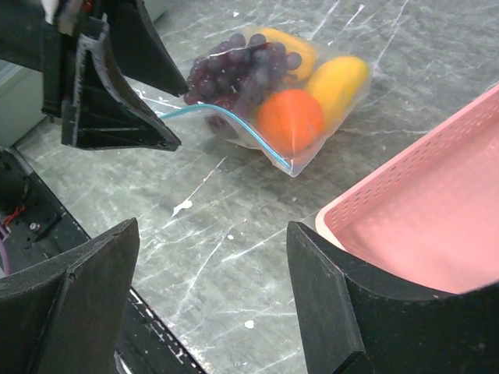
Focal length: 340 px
[request] how far away is the pink basket located at (444, 218) from the food located at (289, 116)
[reply] About 20.9 cm
[request] I need the width of the food located at (289, 116).
[reply] About 7.3 cm
